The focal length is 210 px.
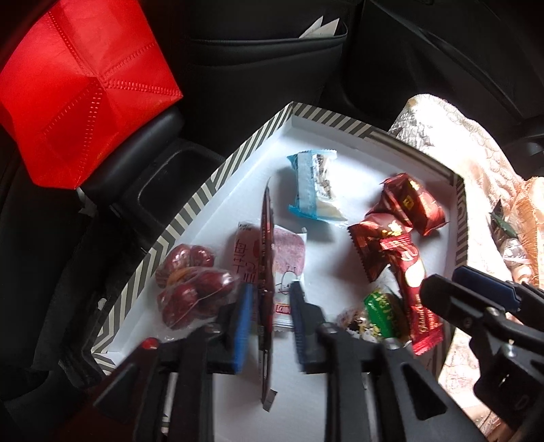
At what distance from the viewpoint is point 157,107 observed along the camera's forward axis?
14.7cm

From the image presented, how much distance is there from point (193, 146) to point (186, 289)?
0.164 meters

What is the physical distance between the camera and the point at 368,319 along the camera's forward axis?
11.4 centimetres

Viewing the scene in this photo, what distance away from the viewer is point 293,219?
176mm

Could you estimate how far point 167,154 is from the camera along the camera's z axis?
19.8 cm

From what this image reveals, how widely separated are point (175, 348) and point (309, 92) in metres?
0.422

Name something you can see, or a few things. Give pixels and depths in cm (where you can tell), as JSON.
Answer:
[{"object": "striped box lid", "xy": [190, 218], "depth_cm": 16.1}, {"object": "dark coffee stick", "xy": [267, 245], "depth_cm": 11.9}, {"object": "blue-white cake pack", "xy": [315, 185], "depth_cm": 16.2}, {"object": "red bag", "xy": [78, 92]}]

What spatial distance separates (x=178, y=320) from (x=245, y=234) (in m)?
0.077

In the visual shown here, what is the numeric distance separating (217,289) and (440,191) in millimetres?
249

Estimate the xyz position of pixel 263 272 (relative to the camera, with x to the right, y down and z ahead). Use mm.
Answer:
(-3, 21, 114)

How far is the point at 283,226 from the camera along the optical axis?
0.173 m

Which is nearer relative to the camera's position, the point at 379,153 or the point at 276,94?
the point at 379,153

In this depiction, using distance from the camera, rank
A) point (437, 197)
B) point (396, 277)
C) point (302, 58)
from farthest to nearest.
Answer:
point (302, 58) > point (437, 197) > point (396, 277)

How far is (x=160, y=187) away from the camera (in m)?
0.186

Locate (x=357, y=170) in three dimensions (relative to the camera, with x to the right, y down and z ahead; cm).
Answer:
(9.3, -6.6, 19.8)

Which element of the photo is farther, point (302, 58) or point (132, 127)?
point (302, 58)

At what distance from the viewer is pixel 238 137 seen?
24.1 cm

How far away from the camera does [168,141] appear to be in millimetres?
195
